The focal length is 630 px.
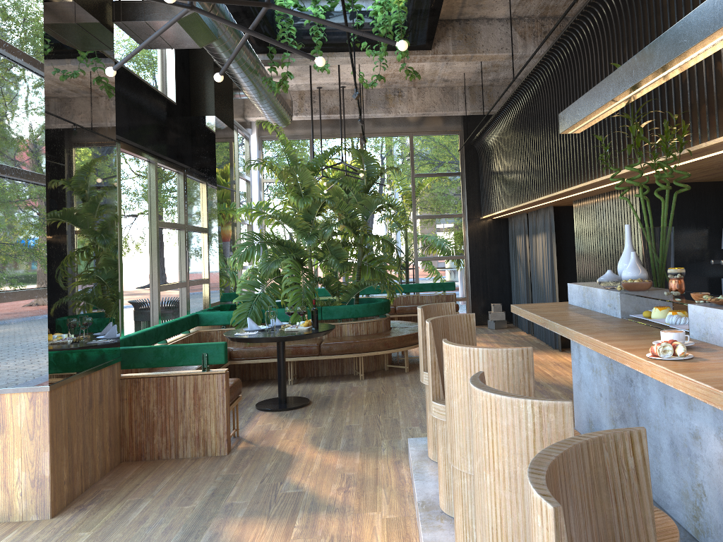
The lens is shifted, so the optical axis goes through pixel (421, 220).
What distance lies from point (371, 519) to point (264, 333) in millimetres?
2889

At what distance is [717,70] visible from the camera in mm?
3611

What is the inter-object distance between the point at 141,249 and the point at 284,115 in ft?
11.7

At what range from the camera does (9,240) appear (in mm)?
3760

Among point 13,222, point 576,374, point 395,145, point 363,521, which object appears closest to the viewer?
point 363,521

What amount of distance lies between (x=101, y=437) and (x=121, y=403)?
1.19 feet

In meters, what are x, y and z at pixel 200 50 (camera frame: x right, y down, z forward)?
(-2.78, -2.14, 7.86)

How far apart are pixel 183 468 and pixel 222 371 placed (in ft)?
2.34

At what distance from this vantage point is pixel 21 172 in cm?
378

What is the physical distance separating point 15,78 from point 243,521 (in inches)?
117

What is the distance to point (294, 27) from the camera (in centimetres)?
714

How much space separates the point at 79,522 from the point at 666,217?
395 centimetres

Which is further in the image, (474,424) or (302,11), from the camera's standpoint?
(302,11)

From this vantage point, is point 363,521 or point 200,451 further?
point 200,451

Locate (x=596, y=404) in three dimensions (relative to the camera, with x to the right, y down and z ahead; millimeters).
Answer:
(1144, 1200, 4091)

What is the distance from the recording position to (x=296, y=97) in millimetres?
11276

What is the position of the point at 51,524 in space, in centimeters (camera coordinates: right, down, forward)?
(-214, 175, 363)

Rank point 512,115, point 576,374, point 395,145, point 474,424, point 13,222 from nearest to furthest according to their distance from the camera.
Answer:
1. point 474,424
2. point 13,222
3. point 576,374
4. point 512,115
5. point 395,145

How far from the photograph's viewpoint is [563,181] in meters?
6.71

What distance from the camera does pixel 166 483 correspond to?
421 centimetres

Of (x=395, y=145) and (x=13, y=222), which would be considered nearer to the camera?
(x=13, y=222)

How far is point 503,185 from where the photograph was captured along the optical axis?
984cm

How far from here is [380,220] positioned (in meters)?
12.1
